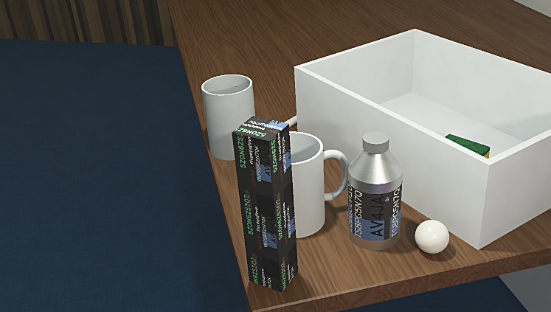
Report the depth value at the bottle near <375, 195>. Report lengths in cm.
=> 68.6 centimeters
Where along the depth axis is the ball near <431, 237>, counting from the camera in cm?
=> 69.2 centimeters
How far back from the lens is the mug near <226, 111> in cm?
=> 89.1 centimeters
